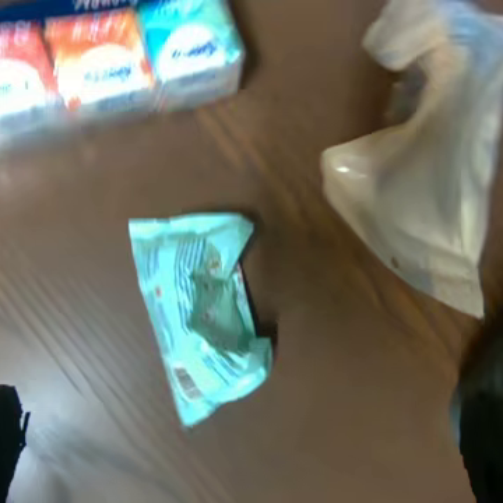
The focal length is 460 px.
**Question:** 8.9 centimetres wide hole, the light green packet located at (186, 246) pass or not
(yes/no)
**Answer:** Yes

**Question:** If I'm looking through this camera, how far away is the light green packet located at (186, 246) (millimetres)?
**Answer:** About 268 millimetres

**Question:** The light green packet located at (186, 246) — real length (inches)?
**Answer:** About 4.7 inches

